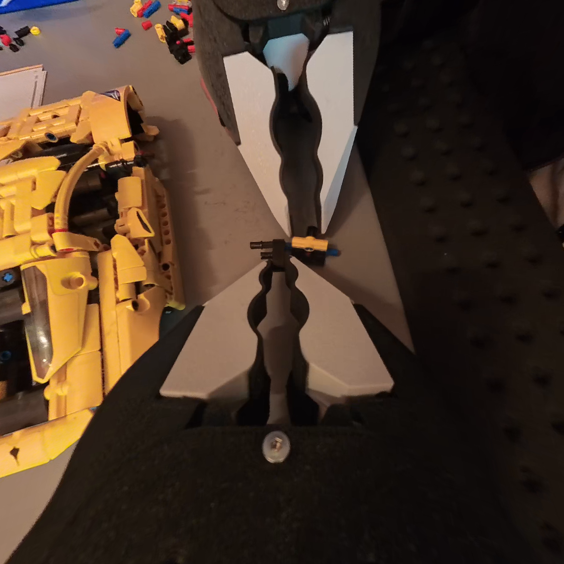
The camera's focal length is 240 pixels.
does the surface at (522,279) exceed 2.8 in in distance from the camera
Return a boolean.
true
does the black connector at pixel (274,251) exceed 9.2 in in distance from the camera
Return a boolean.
false
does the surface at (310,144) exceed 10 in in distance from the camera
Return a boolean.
false
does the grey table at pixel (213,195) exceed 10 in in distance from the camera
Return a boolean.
false
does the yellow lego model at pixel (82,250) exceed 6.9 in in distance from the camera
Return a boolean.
false
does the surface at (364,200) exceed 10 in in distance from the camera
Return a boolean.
false
